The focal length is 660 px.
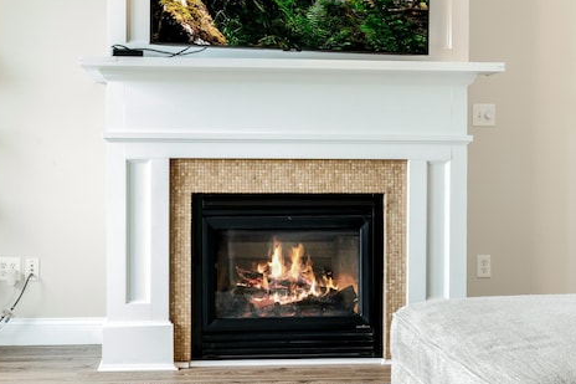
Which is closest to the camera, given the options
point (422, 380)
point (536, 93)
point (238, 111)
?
point (422, 380)

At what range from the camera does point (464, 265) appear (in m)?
2.91

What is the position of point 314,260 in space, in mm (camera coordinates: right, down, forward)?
(118, 303, 2933)

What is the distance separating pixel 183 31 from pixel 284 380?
149 cm

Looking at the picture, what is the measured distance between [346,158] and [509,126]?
1.01 meters

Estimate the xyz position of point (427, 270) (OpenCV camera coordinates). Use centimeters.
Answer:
(61, 34, 291)

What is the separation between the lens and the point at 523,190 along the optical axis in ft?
11.0

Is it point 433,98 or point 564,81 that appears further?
point 564,81

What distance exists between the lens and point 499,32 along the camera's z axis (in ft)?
10.9

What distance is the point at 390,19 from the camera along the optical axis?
2.87m

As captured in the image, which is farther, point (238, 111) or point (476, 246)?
point (476, 246)

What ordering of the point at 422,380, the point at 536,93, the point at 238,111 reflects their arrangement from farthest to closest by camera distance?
the point at 536,93
the point at 238,111
the point at 422,380

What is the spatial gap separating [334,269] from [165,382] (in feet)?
2.87

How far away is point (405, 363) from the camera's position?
5.32 ft

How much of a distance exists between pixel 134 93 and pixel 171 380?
1176 mm

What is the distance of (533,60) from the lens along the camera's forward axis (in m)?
3.33

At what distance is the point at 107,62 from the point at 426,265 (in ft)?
5.24

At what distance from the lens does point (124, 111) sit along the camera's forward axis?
271cm

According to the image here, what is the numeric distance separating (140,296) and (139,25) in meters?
1.17

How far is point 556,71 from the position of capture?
3.35 metres

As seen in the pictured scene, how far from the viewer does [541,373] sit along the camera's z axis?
117 centimetres

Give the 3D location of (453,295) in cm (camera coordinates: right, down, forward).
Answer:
(72, 45, 290)
